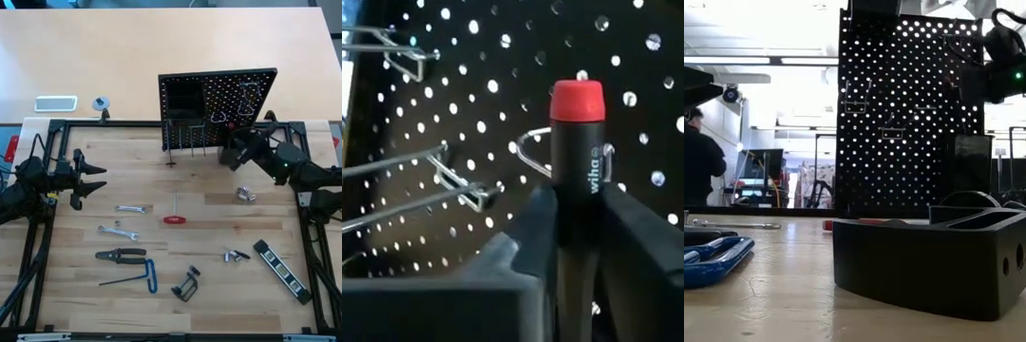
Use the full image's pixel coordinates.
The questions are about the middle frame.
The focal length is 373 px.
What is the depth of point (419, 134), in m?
0.248
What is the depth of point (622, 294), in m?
0.080
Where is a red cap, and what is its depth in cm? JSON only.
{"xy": [576, 100], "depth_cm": 9.7}
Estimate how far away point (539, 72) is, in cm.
18.8
